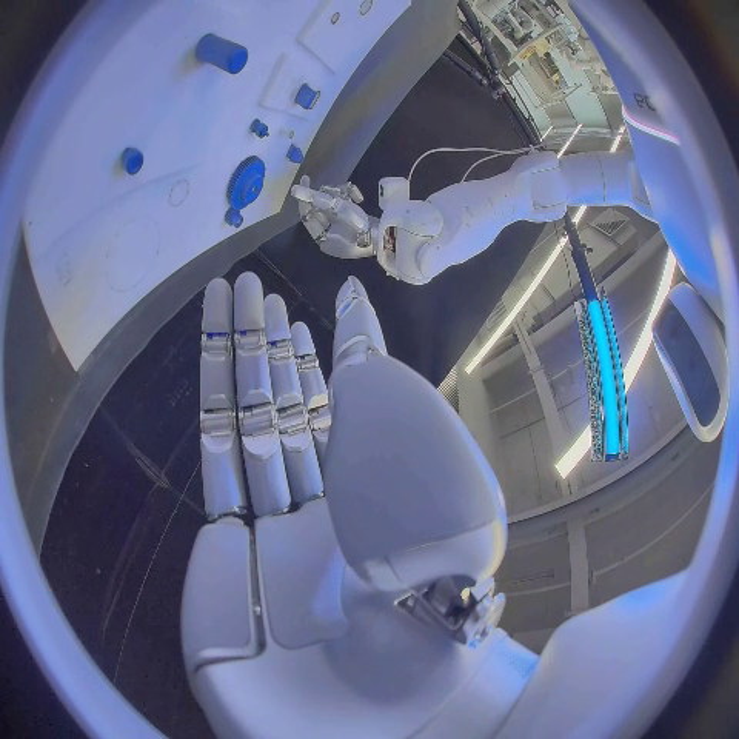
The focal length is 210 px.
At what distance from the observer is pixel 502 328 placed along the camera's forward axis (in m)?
2.078

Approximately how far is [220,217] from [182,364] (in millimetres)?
620

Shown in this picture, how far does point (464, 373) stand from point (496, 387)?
2.274 feet

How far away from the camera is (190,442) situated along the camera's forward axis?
0.547m

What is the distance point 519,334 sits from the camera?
223.1 cm

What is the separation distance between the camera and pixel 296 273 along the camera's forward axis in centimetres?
88.9

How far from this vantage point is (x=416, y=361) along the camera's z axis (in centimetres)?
134.0

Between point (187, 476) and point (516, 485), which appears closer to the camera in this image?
point (187, 476)

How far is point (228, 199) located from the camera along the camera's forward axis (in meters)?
0.195

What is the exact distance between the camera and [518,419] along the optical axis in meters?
2.258

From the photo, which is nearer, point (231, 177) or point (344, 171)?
point (231, 177)

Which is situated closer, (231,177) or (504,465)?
(231,177)

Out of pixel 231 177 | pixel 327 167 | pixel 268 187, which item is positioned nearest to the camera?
pixel 231 177

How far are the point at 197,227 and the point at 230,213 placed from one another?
5.0cm

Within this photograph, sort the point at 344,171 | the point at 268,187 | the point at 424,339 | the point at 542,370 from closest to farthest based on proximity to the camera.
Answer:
1. the point at 268,187
2. the point at 344,171
3. the point at 424,339
4. the point at 542,370

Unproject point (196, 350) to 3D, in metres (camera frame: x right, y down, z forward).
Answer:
(-0.630, -0.056, 0.635)

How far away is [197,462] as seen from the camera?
1.796ft

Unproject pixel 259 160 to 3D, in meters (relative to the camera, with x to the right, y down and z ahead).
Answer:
(-0.130, -0.210, 0.192)

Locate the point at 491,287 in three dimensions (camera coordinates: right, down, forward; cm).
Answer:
(84.8, -43.0, 117.0)

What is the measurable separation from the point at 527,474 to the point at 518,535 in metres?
0.934

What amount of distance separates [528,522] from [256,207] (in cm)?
217.4

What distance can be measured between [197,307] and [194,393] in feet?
0.948

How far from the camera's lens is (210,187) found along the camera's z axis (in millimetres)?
157
